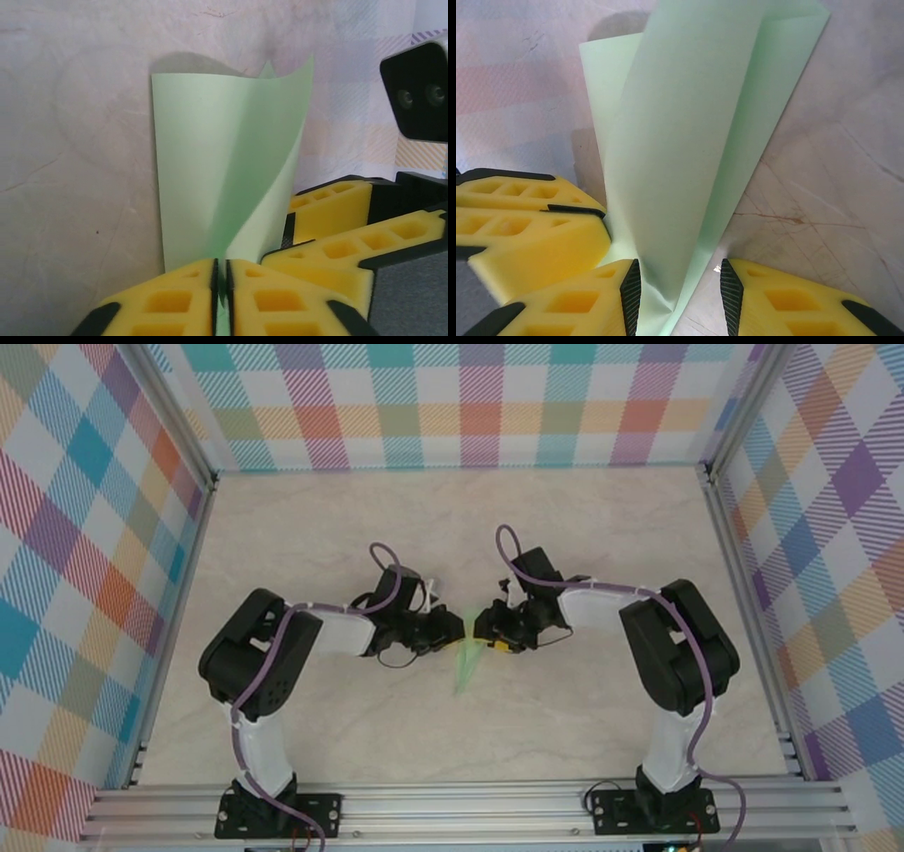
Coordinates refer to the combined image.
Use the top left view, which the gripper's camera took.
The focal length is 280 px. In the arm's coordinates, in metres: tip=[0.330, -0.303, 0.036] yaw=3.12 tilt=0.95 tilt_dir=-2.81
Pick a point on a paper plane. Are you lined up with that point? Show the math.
Paper plane: at (211, 161)
Where the gripper would land, going straight down: (189, 260)
Offset right in the picture ≈ 0.005 m
Offset up in the picture ≈ 0.037 m
Picture right, in the arm's axes = (cos(yaw), sin(yaw)) = (cos(3.12), sin(3.12)) = (-1.000, 0.022)
Picture up, in the arm's axes = (-sin(yaw), cos(yaw)) = (-0.022, -1.000)
Move = offset right * picture right + offset up * picture up = 0.005 * (-1.000, 0.022) + 0.037 * (-0.022, -1.000) = (-0.006, -0.037) m
Goal = tip + move = (0.330, -0.303) + (-0.006, -0.037) = (0.324, -0.340) m
Length of the move = sqrt((-0.006)^2 + (-0.037)^2) = 0.037 m
Lined up (within 0.02 m)? 0.037 >= 0.02, so no
